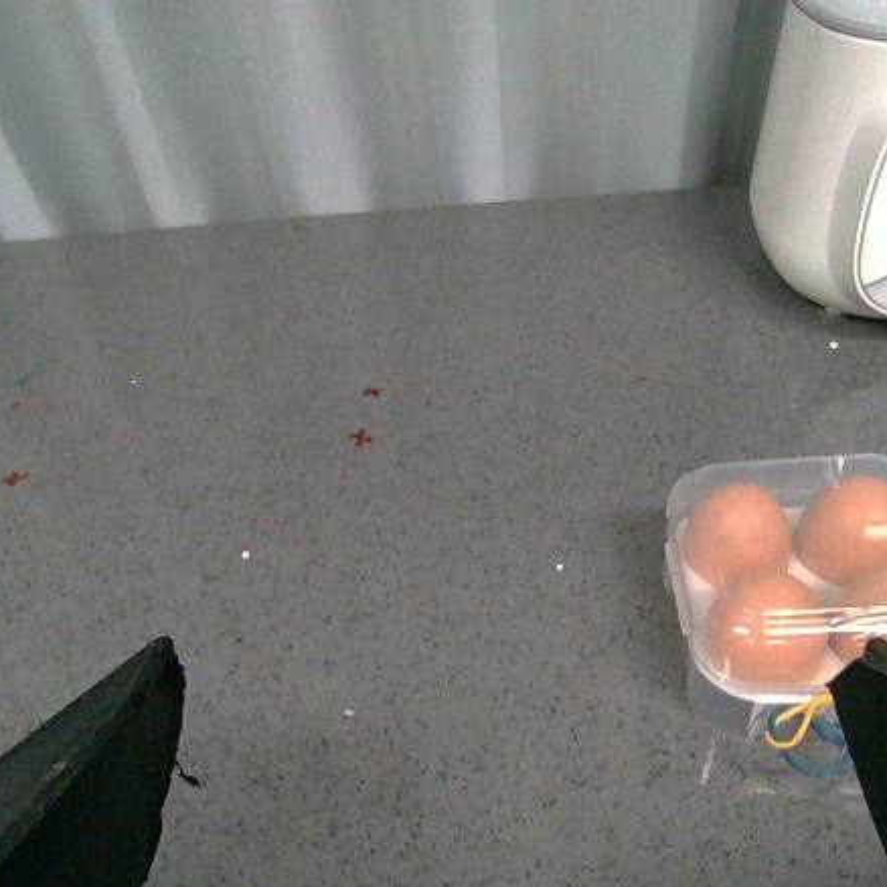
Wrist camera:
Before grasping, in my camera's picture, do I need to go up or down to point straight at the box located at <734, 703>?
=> down
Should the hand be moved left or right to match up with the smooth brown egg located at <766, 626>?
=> right
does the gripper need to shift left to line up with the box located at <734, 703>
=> no
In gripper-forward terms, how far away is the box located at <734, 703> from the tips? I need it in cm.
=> 13.9
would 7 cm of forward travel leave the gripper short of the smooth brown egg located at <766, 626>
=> yes
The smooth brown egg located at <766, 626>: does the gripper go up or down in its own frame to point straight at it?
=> down
